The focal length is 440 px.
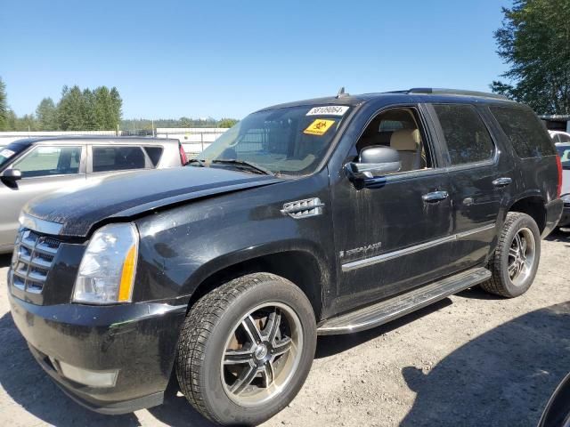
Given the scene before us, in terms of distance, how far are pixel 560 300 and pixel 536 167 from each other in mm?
1350

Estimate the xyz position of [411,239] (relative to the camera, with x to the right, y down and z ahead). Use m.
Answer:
(0.94, 0.19, 3.27)

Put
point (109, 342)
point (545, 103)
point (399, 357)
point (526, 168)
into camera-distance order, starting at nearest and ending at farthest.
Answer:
1. point (109, 342)
2. point (399, 357)
3. point (526, 168)
4. point (545, 103)

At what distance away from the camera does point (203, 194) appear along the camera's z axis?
92.7 inches

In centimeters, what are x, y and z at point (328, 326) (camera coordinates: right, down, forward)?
(28, 74, 289)

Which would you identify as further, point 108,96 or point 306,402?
point 108,96

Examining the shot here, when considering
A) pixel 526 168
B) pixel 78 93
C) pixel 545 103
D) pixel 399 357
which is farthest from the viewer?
pixel 78 93

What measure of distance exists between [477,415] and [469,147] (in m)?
2.22

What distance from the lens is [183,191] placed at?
2.44m

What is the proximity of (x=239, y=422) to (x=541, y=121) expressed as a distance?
4470 millimetres

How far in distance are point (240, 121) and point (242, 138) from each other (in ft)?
1.28

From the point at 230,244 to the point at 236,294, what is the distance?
27 cm

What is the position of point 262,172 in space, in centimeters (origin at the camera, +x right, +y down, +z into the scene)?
(-15, -28, 295)

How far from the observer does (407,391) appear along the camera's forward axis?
9.34ft

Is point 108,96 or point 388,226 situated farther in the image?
point 108,96

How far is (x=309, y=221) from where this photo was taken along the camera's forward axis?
2.66m

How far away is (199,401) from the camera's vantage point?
2.23m

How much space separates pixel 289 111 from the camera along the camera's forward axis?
3611mm

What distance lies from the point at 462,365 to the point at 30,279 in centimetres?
285

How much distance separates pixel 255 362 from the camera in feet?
8.26

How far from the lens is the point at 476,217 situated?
3803 mm

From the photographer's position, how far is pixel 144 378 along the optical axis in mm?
2125
